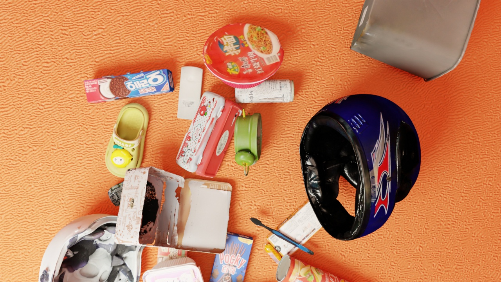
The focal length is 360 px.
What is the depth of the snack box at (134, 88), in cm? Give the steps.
Opposite edges: (85, 92), (172, 79)
Physical size across the line of sight ≈ 22.0 cm
Apparent size = √((172 - 85)² + (92 - 79)²) = 88 px
Distance = focal length × physical size / apparent size = 360 × 22.0 / 88 = 90.0 cm
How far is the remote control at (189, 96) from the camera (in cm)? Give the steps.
Opposite edges: (192, 66), (187, 119)
Physical size across the line of sight ≈ 13.6 cm
Apparent size = √((192 - 187)² + (119 - 66)²) = 53 px
Distance = focal length × physical size / apparent size = 360 × 13.6 / 53 = 92.4 cm
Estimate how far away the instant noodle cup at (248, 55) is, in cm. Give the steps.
Opposite edges: (203, 55), (283, 55)
Physical size across the line of sight ≈ 19.5 cm
Apparent size = 283 - 203 = 80 px
Distance = focal length × physical size / apparent size = 360 × 19.5 / 80 = 87.8 cm
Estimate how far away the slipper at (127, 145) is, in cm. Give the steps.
Opposite edges: (140, 104), (117, 176)
Physical size across the line of sight ≈ 18.6 cm
Apparent size = √((140 - 117)² + (176 - 104)²) = 76 px
Distance = focal length × physical size / apparent size = 360 × 18.6 / 76 = 88.1 cm
